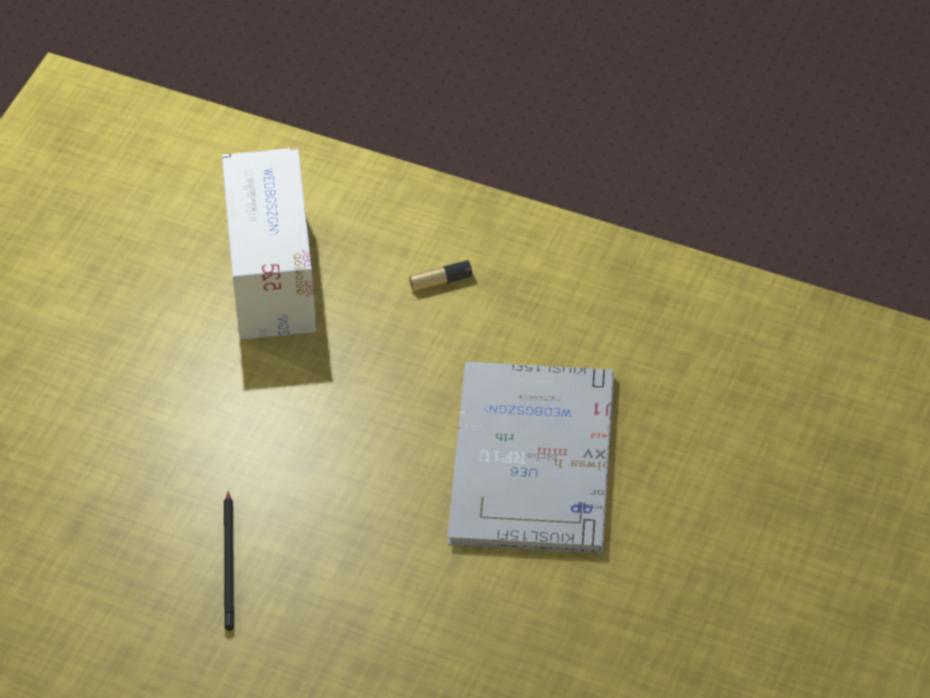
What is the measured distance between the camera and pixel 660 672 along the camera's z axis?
7.271 feet

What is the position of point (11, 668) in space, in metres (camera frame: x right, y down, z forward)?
(-0.332, 0.233, 2.226)

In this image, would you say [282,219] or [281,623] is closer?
[281,623]

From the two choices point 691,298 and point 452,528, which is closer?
point 452,528

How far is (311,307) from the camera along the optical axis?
240.2 cm

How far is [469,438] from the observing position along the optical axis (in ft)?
7.689

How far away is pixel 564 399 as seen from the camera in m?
2.367

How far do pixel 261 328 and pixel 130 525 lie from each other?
20.6 cm

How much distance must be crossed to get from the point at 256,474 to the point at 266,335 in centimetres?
13.7

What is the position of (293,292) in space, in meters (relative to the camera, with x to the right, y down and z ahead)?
(-0.134, -0.044, 2.385)

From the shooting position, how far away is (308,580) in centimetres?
227.2

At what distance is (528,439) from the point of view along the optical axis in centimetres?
234.2

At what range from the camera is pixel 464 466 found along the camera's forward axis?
2.326 metres

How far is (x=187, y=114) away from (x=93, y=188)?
4.39 inches

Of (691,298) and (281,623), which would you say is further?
(691,298)

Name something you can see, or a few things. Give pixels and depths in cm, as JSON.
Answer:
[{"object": "book", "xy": [531, 457], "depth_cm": 233.1}, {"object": "pen", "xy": [228, 563], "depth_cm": 227.4}]

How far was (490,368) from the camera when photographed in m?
2.388

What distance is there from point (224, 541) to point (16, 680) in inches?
7.43
